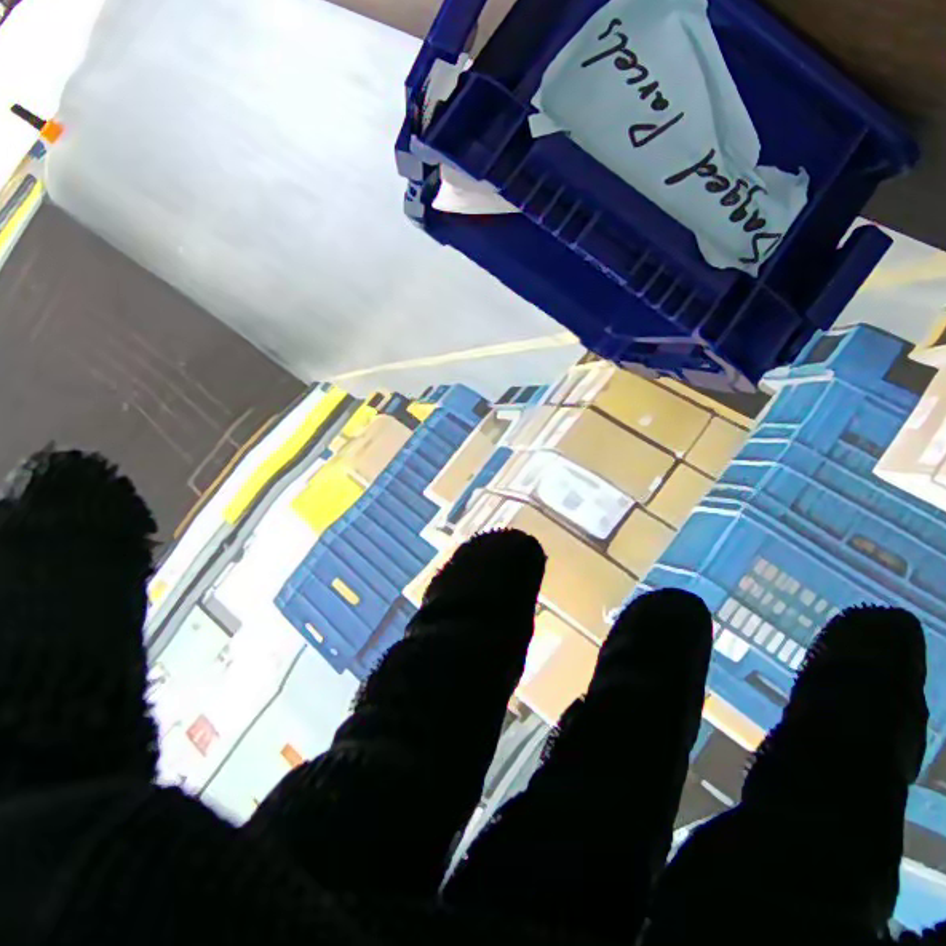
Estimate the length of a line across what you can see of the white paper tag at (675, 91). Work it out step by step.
Actual size ≈ 11.8 cm
Opposite edges: (585, 25), (807, 188)
Size in the image = √((807 − 585)² + (188 − 25)²) = 275 px
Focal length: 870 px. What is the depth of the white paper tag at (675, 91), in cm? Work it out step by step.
Depth = focal length × actual size ÷ size in the image = 870 × 11.8 ÷ 275 = 37.3 cm
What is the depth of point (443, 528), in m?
0.633
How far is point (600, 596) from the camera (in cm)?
56.0
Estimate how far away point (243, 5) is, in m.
0.946
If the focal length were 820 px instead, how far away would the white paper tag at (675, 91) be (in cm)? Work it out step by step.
Depth = focal length × actual size ÷ size in the image = 820 × 11.8 ÷ 275 = 35.2 cm
